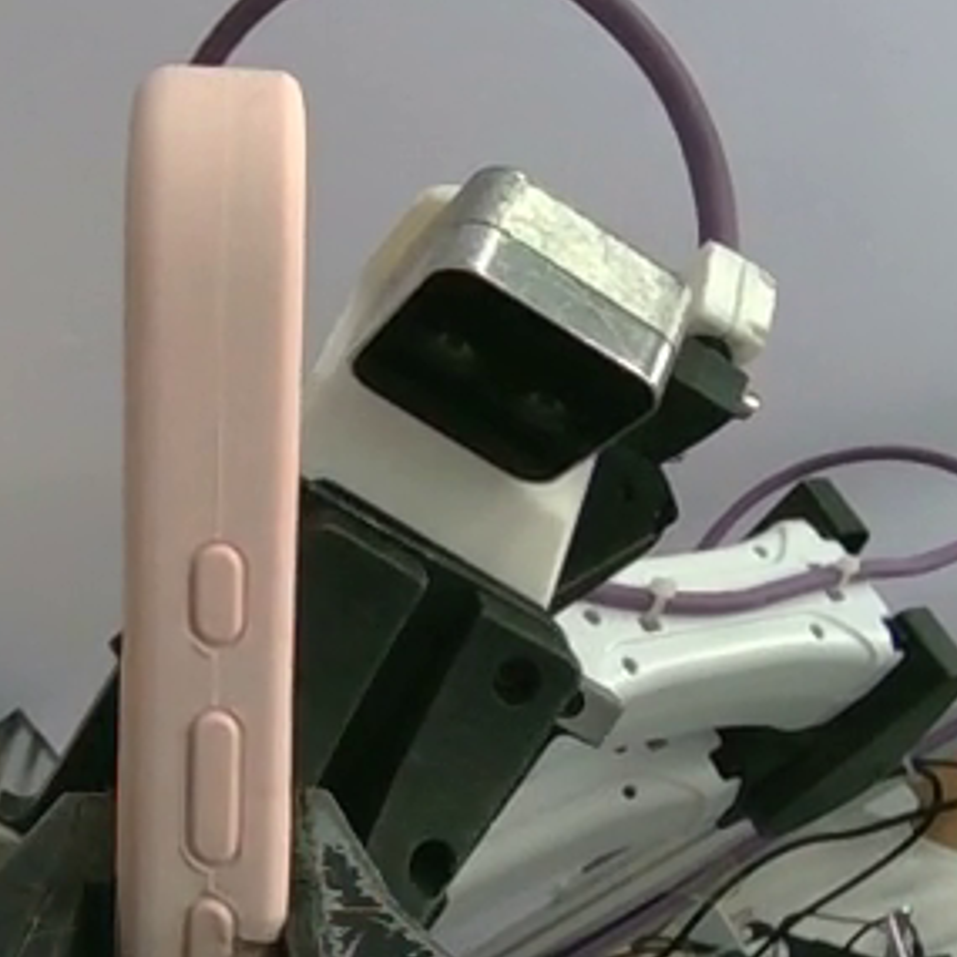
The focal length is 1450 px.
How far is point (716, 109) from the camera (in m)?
0.727
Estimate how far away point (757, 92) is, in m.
0.723
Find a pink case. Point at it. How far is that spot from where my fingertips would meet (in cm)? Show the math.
Where the fingertips would meet: pixel (200, 820), depth: about 14.8 cm
Pink case: pixel (219, 115), depth: about 9.7 cm
Forward = object depth - fingertip depth = 9.7 - 14.8 = -5.1 cm
Right of the fingertips: about 0.4 cm
Down from the fingertips: about -5.6 cm
Total distance = sqrt(forward^2 + right^2 + down^2) = sqrt((-5.1)^2 + 0.4^2 + (-5.6)^2) = 7.6 cm
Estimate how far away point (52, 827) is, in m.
0.126
